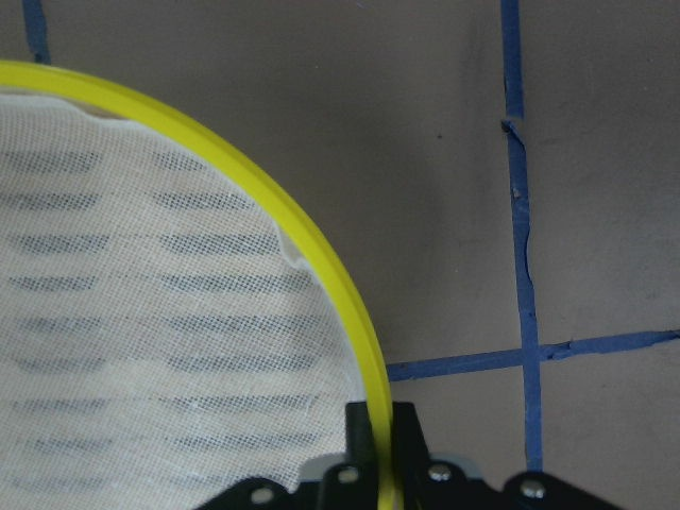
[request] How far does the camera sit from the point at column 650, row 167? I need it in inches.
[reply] approx. 10.9 inches
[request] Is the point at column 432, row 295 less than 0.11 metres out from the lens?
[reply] no
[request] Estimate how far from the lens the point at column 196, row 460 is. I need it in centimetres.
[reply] approx. 17.8 centimetres
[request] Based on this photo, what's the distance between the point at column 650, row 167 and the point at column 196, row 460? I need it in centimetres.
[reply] approx. 27.7 centimetres
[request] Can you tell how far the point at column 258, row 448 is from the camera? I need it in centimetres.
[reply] approx. 17.9 centimetres
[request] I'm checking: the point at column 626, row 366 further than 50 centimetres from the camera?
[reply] no
